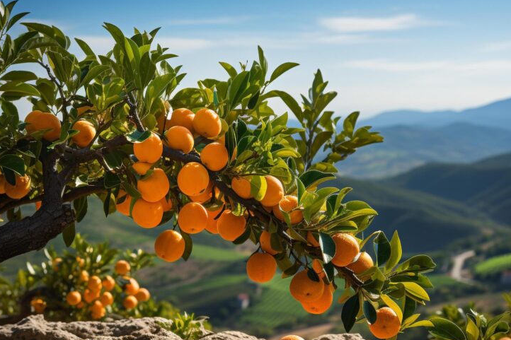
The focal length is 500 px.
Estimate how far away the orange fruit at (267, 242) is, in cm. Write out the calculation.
Endpoints: (263, 230), (273, 255)
True span: about 10.4 cm
Span in pixels = sqrt((273 - 263)^2 + (255 - 230)^2) = 27 px
Distance = focal length * true span / span in pixels = 500 * 10.4 / 27 = 192.6 cm
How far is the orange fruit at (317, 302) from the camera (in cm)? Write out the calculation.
Endpoints: (306, 311), (334, 288)
True span: about 13.8 cm
Span in pixels = sqrt((334 - 306)^2 + (311 - 288)^2) = 36 px
Distance = focal length * true span / span in pixels = 500 * 13.8 / 36 = 191.7 cm
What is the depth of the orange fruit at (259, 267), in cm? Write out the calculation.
Endpoints: (261, 252), (261, 283)
True span: about 12.2 cm
Span in pixels = 283 - 252 = 31 px
Distance = focal length * true span / span in pixels = 500 * 12.2 / 31 = 196.8 cm
